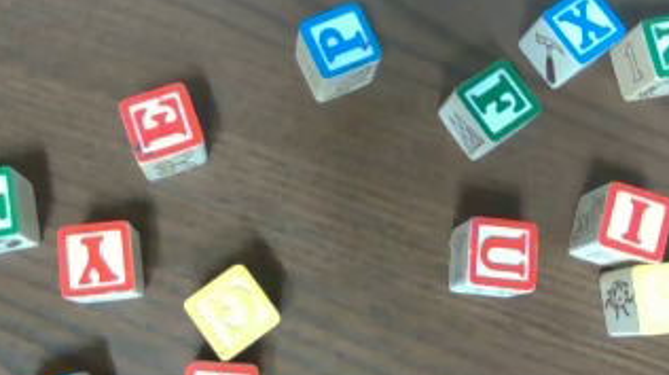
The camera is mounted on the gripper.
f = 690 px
Width across the yellow cube located at column 231, row 312, please. Measure in centimeters.
3.0 centimetres

how far is it the blue-lettered cube located at column 574, row 30 to the yellow cube located at column 231, row 312
Measure in centimeters.
20.1 centimetres

